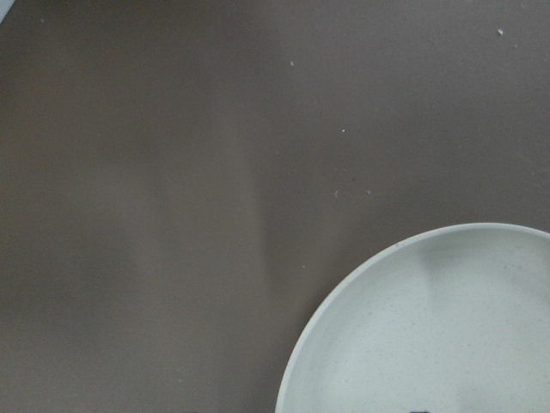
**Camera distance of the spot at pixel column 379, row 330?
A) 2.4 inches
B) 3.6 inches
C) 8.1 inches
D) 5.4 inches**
C

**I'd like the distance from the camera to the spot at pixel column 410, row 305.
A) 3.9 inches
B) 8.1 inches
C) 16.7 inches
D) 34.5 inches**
B

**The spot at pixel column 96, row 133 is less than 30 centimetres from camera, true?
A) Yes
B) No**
A

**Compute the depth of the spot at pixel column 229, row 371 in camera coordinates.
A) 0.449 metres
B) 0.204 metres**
B

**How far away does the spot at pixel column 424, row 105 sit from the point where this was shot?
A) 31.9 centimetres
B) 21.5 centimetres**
B

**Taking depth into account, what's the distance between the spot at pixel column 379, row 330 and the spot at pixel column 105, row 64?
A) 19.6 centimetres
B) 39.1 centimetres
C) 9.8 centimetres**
A

